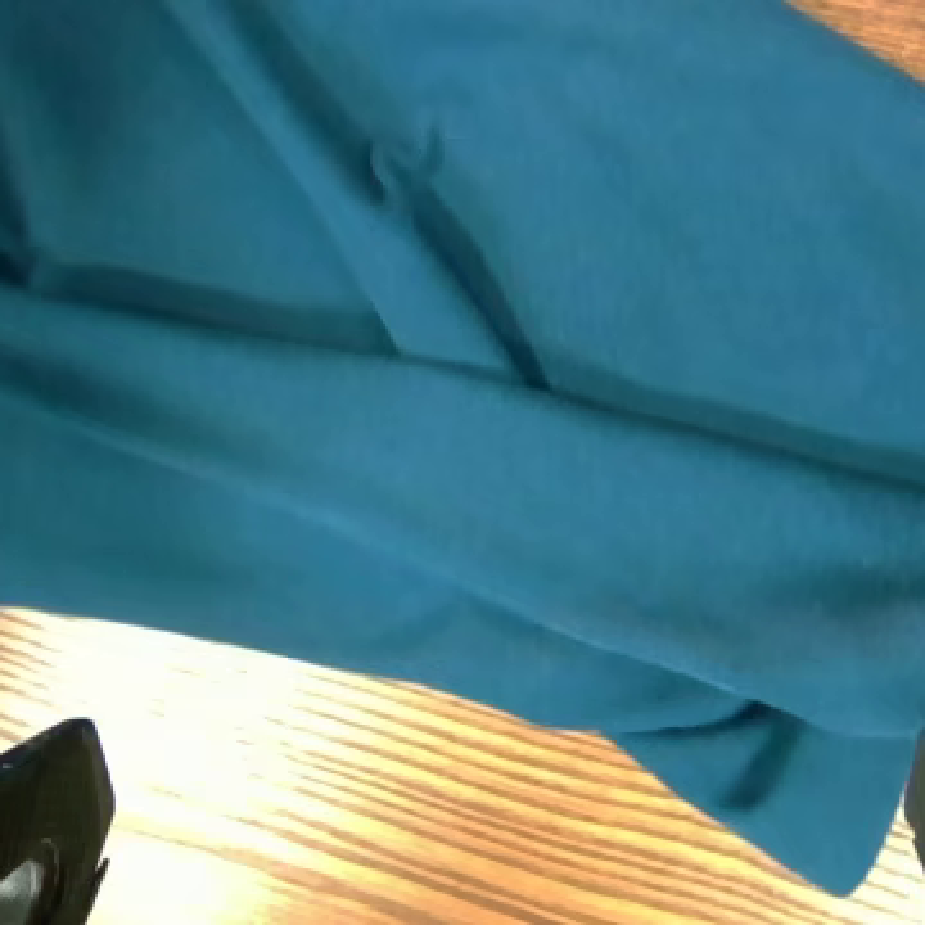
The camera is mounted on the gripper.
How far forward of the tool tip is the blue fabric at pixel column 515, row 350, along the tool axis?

208mm

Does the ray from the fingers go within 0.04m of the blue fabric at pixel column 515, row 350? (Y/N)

Y

